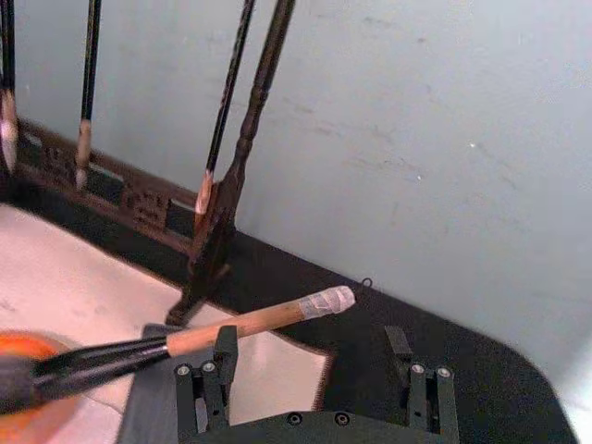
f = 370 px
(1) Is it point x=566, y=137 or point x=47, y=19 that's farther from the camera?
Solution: point x=47, y=19
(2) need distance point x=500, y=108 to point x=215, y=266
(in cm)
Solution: 32.4
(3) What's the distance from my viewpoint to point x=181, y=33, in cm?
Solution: 42.9
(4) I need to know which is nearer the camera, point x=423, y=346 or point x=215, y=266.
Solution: point x=215, y=266
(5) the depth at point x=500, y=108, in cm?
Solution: 36.6
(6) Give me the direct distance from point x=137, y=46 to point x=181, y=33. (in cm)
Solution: 6.6
